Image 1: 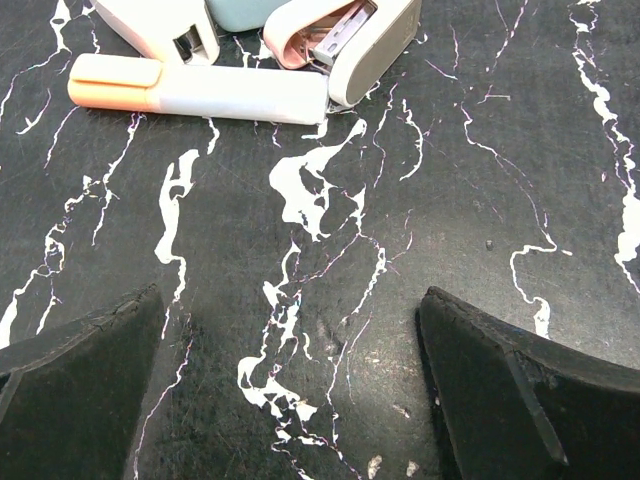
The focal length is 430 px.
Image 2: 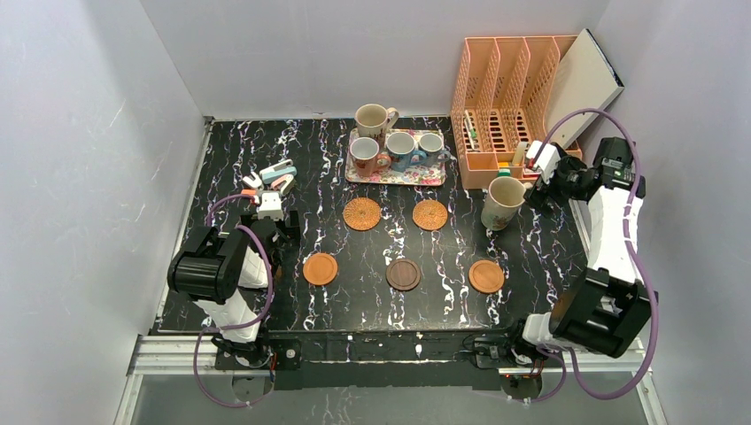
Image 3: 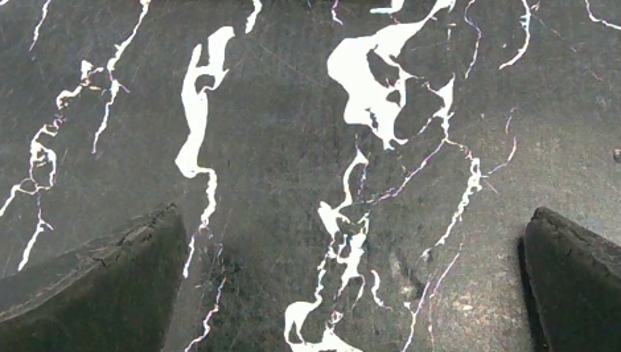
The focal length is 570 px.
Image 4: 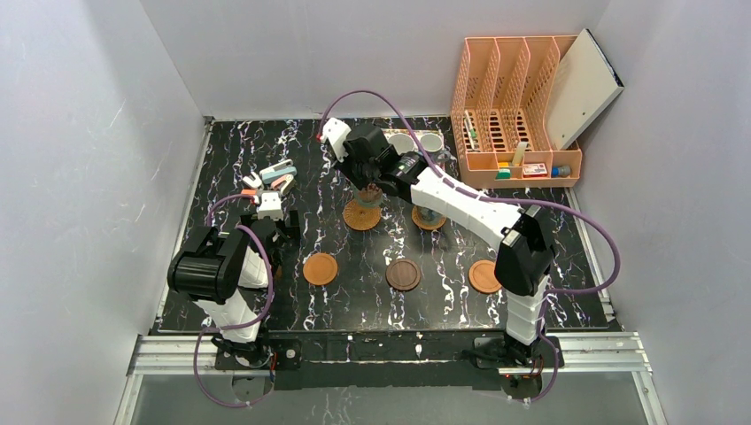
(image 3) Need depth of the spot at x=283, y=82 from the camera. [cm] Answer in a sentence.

The distance from the camera to the spot at x=283, y=82 is 17.9 cm.

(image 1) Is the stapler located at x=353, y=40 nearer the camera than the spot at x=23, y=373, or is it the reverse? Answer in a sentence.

When the stapler located at x=353, y=40 and the spot at x=23, y=373 are compared by distance to the camera, the closer is the spot at x=23, y=373.

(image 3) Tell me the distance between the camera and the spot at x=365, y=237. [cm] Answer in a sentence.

Judging by eye, the spot at x=365, y=237 is 15.9 cm from the camera.

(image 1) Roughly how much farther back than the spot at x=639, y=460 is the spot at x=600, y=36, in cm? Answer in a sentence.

The spot at x=600, y=36 is farther from the camera than the spot at x=639, y=460 by 13.6 cm.

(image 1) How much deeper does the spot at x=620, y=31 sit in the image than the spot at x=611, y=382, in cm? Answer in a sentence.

The distance from the camera to the spot at x=620, y=31 exceeds that to the spot at x=611, y=382 by 12.5 cm.

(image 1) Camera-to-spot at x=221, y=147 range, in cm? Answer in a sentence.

The image puts the spot at x=221, y=147 at a depth of 18.6 cm.

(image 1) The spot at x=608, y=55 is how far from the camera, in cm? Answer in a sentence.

The spot at x=608, y=55 sits 19.4 cm from the camera.

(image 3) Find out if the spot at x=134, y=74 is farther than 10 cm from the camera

yes

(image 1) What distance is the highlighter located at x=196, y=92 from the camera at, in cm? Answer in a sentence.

The depth of the highlighter located at x=196, y=92 is 18.2 cm.

